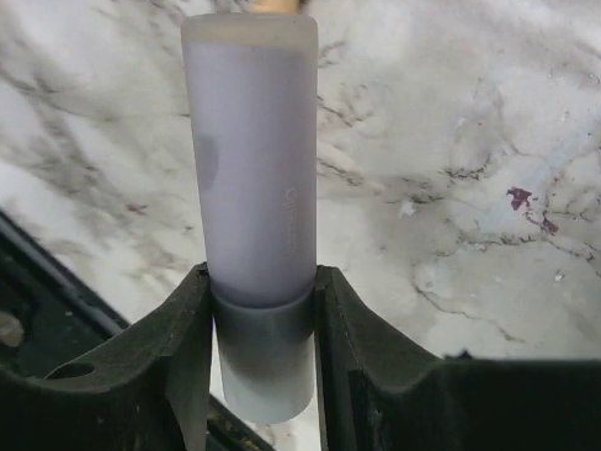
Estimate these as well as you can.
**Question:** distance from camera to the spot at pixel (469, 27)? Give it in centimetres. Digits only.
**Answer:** 18

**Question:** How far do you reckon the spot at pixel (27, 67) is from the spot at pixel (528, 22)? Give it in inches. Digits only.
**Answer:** 10

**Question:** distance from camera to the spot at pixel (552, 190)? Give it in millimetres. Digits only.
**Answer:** 193

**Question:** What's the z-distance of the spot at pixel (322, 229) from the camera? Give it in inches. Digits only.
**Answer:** 9

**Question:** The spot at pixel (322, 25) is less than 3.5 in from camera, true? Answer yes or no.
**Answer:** No

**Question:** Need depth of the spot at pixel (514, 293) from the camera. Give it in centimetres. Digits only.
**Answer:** 21

